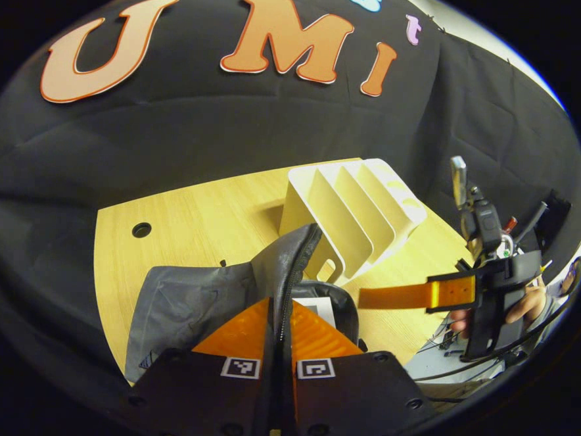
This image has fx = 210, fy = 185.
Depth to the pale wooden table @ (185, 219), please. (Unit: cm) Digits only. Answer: 51.5
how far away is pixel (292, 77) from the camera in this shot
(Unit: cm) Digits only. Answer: 46.4
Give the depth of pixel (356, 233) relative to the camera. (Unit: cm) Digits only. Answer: 40.6
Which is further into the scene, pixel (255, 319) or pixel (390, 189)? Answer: pixel (390, 189)
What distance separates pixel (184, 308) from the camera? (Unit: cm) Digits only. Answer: 30.6
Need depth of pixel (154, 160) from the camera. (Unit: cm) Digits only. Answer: 46.4
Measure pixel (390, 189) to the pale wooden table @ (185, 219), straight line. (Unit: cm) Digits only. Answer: 57.7
